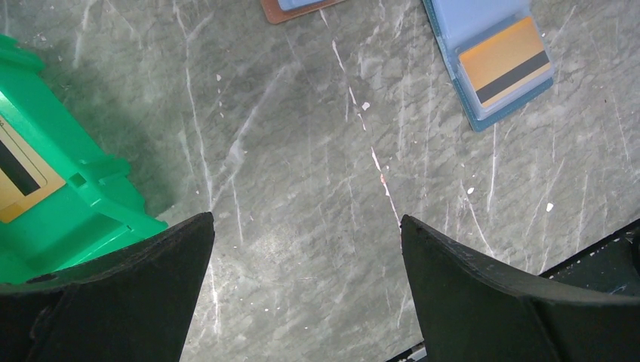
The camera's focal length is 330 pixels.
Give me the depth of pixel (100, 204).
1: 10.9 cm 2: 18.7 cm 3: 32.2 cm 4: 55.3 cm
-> 2
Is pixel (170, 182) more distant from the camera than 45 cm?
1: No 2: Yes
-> 1
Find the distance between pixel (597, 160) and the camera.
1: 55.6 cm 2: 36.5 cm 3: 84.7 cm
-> 2
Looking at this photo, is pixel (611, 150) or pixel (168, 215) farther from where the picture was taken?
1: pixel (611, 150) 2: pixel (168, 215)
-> 1
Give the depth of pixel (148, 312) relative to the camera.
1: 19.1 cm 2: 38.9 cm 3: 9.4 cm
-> 3
